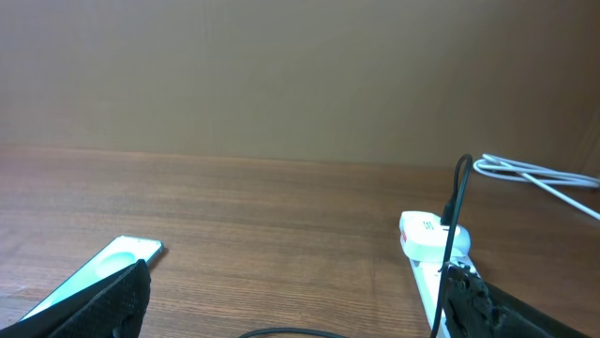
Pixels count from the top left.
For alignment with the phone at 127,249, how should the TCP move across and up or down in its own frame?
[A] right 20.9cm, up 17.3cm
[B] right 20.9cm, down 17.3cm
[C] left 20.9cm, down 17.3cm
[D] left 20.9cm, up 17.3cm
[C] left 20.9cm, down 17.3cm

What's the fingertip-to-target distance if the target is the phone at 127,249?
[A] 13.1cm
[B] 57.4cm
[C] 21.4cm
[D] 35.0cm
[D] 35.0cm

